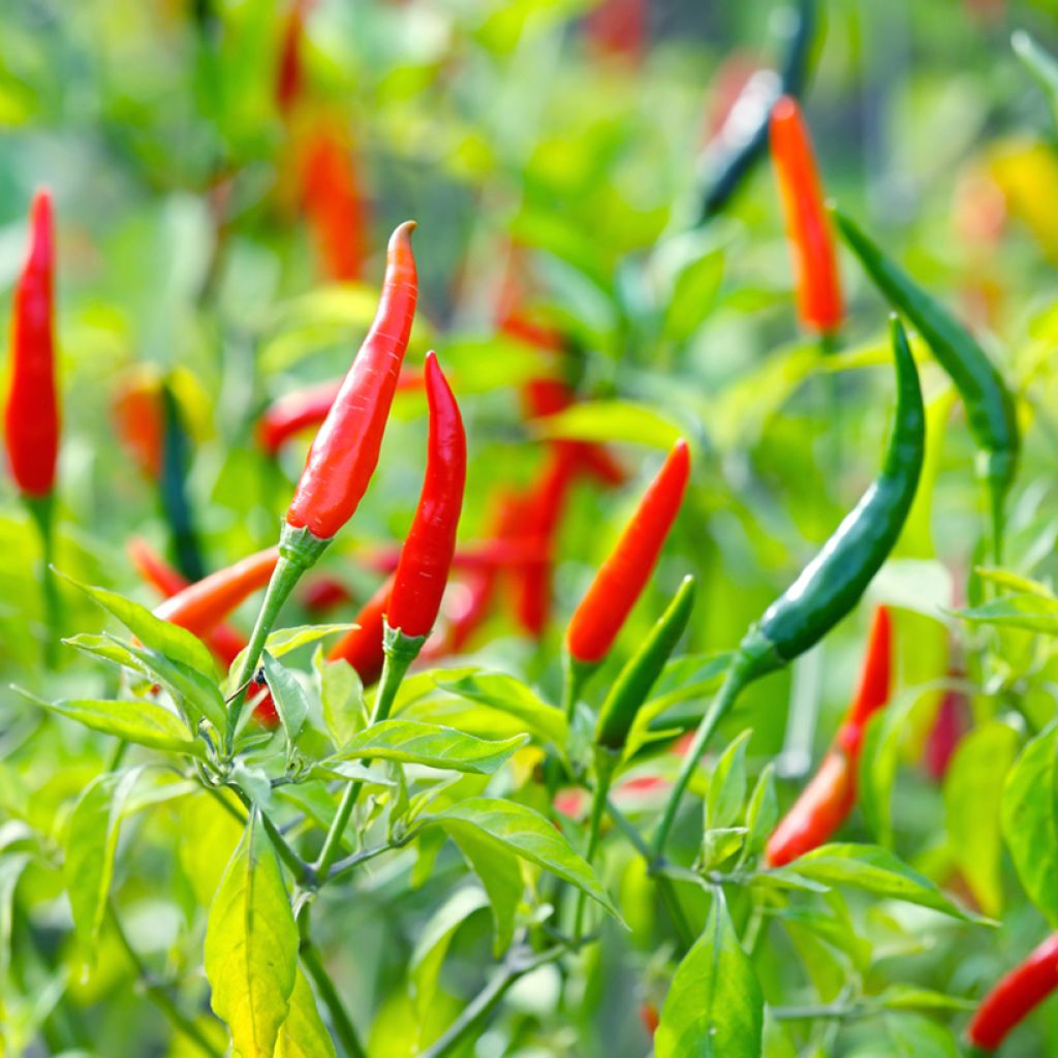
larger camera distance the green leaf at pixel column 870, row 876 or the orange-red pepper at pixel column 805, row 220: orange-red pepper
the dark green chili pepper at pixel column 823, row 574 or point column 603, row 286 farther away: point column 603, row 286
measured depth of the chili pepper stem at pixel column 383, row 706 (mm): 315
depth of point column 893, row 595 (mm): 371
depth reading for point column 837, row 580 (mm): 337
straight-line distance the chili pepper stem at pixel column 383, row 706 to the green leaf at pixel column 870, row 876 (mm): 78
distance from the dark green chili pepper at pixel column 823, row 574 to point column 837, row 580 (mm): 2
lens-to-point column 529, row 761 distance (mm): 362
